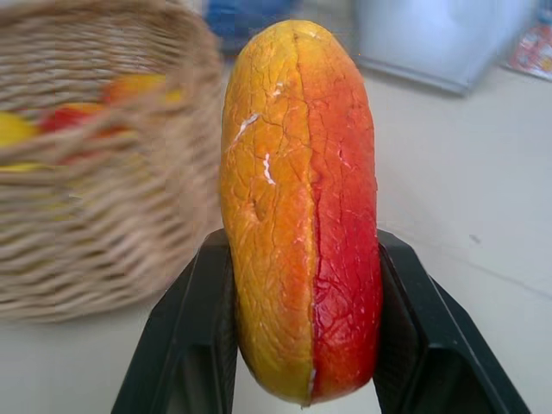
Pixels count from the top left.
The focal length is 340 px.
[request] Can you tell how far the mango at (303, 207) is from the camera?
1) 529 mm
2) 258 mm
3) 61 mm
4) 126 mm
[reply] 3)
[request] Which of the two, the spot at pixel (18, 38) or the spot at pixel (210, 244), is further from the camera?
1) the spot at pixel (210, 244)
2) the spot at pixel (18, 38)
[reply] 2)
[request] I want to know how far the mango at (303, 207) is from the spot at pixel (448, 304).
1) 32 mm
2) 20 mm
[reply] 1)
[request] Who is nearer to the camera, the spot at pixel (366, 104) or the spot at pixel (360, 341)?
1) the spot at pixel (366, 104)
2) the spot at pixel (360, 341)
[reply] 2)
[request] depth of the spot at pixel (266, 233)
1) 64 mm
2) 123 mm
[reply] 1)
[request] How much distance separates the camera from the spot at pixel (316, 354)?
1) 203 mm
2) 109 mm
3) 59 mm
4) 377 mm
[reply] 3)
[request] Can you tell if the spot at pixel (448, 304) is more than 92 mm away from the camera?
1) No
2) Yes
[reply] 1)
